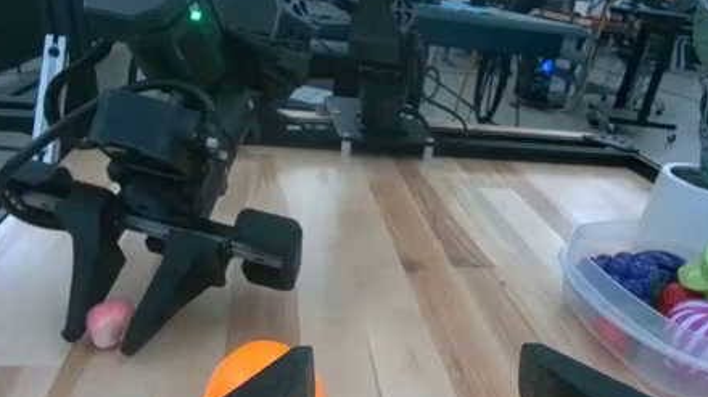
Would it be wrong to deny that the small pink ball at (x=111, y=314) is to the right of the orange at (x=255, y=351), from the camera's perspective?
no

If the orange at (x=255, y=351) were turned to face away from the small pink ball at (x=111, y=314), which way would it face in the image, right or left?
right

